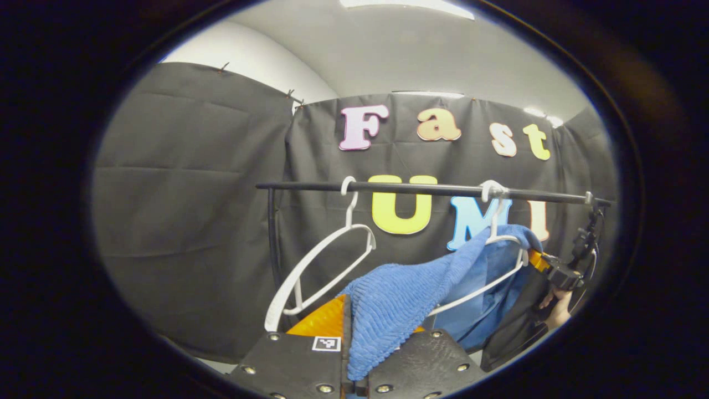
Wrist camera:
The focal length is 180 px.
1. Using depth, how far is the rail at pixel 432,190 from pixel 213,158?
About 927 millimetres apart.
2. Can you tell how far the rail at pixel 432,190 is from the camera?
Depth: 258 millimetres.
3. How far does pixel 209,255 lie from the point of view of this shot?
Close to 585 millimetres.
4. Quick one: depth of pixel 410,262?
Estimated at 833 millimetres.
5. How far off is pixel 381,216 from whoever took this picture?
Around 882 millimetres.
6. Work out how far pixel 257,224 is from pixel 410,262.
Estimated: 843 millimetres.
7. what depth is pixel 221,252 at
I'd say 647 millimetres.
